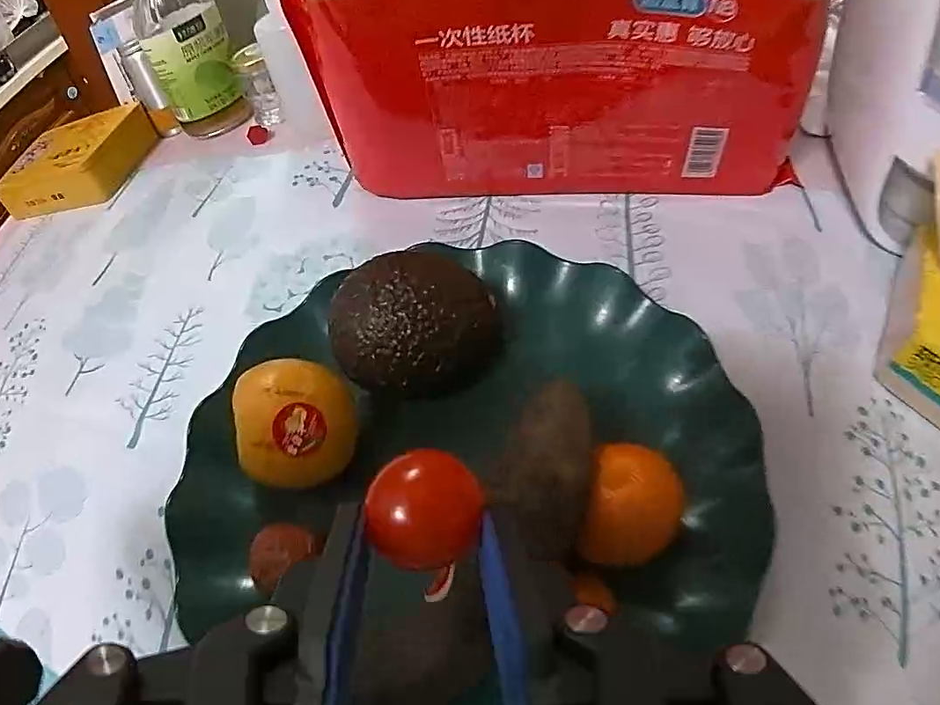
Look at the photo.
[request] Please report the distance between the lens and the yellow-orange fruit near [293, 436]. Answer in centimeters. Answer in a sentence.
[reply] The distance from the camera to the yellow-orange fruit near [293, 436] is 19.0 centimeters.
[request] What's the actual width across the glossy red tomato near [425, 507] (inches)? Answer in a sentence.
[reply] A gripper closing on the glossy red tomato near [425, 507] needs an opening of about 1.1 inches.
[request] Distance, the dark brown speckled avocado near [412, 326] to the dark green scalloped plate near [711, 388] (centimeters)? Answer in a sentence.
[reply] The dark green scalloped plate near [711, 388] lies at a distance from the dark brown speckled avocado near [412, 326] of about 12.5 centimeters.
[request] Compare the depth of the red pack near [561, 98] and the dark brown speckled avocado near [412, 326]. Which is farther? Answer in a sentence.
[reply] Comparing how far the red pack near [561, 98] and the dark brown speckled avocado near [412, 326] are from the camera, the farther is the red pack.
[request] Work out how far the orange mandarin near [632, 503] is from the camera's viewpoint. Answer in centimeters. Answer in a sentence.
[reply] The orange mandarin near [632, 503] has a depth from the camera of 16.4 centimeters.
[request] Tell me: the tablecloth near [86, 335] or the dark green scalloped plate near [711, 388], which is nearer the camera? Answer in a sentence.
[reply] Between the tablecloth near [86, 335] and the dark green scalloped plate near [711, 388], the one that comes first in depth is the dark green scalloped plate.
